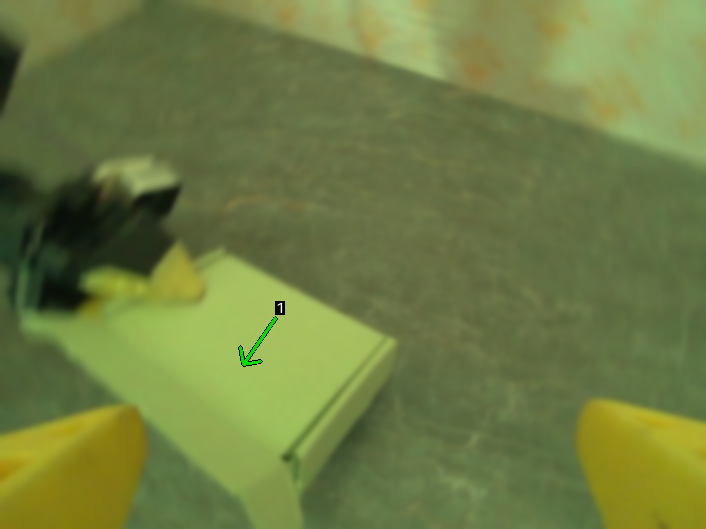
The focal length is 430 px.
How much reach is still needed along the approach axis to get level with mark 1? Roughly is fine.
125 mm
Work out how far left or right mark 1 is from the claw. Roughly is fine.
65 mm left
